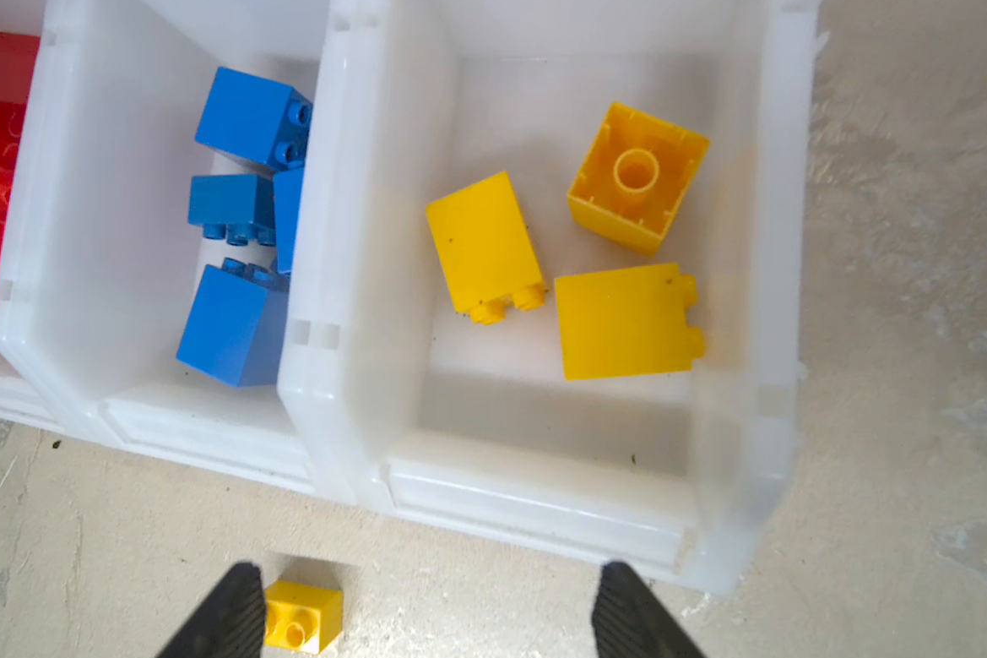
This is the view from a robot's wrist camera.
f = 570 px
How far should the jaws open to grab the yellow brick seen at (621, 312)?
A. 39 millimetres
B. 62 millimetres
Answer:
A. 39 millimetres
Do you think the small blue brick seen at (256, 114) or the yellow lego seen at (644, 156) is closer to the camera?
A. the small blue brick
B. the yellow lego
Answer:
B. the yellow lego
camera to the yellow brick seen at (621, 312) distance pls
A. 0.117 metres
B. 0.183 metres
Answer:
B. 0.183 metres
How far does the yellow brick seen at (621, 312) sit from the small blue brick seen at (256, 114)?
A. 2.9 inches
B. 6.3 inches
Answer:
B. 6.3 inches
